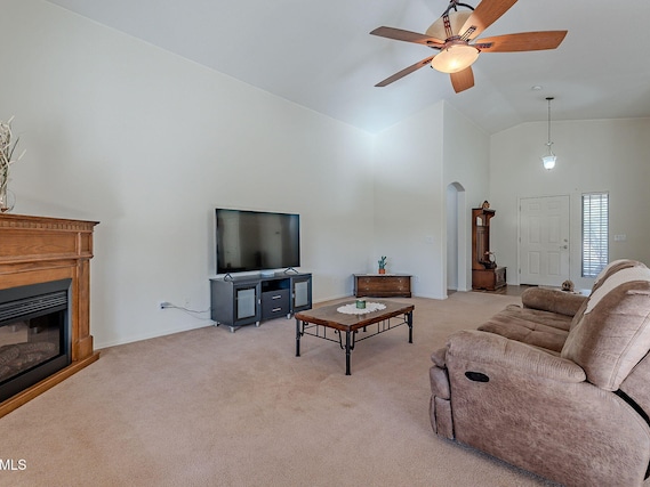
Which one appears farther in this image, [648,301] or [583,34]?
[583,34]

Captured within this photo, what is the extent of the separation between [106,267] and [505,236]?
7.96 m

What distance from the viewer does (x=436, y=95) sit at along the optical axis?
19.0 ft

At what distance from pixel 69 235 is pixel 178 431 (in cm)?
188

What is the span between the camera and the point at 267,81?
462 cm

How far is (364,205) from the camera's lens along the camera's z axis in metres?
6.74

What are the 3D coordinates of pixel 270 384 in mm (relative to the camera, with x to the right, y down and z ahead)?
(-414, 1056, 2568)

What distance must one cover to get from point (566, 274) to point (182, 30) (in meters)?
8.15

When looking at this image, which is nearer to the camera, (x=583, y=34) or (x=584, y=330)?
(x=584, y=330)

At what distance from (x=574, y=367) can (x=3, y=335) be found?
332 centimetres

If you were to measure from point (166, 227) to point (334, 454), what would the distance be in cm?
302

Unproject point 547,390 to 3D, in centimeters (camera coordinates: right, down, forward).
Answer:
(94, 62, 151)

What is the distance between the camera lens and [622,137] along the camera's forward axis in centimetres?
688

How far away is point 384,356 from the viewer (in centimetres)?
319

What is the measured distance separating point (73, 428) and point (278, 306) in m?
2.65

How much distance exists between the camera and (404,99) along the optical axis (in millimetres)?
5738

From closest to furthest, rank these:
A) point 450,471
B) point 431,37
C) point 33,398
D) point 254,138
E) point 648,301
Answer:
1. point 648,301
2. point 450,471
3. point 33,398
4. point 431,37
5. point 254,138

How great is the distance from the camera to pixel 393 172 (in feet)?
21.9

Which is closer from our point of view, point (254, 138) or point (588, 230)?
point (254, 138)

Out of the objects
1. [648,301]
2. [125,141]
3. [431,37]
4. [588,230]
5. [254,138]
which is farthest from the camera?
[588,230]

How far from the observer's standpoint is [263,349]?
3364mm

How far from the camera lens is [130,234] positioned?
11.6 ft

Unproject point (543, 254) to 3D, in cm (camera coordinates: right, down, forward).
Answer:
(474, 25, 778)
